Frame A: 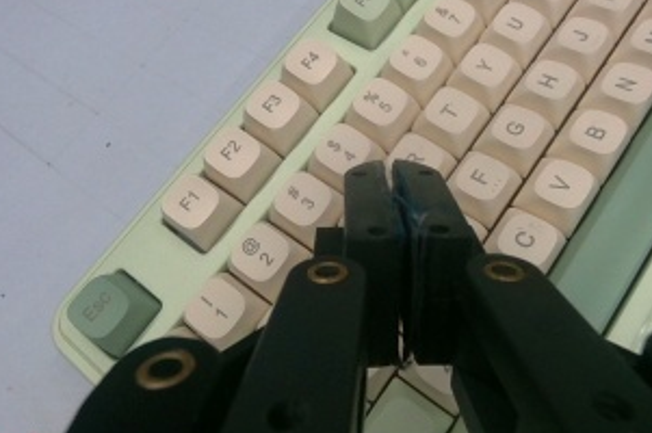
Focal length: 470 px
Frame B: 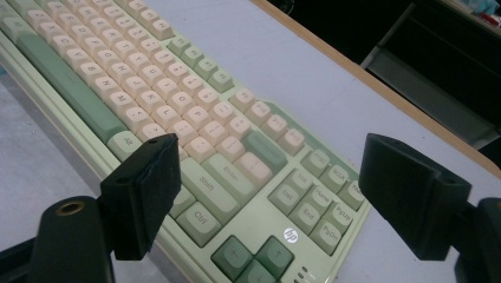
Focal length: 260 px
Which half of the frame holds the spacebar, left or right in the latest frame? Left
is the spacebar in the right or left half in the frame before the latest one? Right
